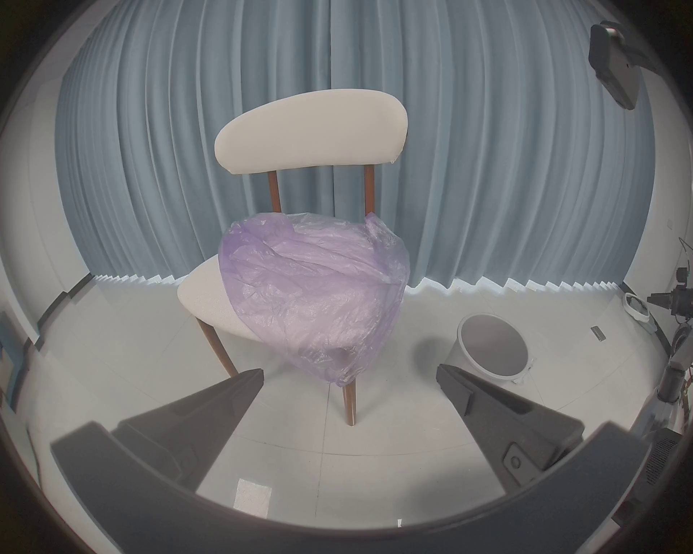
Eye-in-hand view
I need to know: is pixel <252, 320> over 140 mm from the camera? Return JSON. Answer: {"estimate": true}
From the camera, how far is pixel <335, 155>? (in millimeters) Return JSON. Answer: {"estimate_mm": 411}
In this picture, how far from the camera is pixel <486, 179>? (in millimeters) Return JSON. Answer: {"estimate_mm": 670}
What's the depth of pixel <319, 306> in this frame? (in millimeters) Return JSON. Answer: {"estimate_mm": 256}
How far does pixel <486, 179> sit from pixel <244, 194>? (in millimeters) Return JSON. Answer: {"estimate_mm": 1127}
